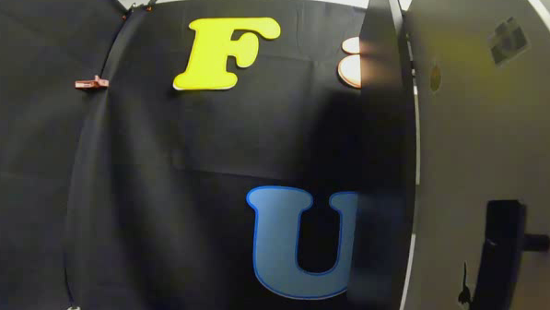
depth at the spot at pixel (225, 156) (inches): 28
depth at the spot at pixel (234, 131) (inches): 29
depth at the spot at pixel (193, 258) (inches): 25
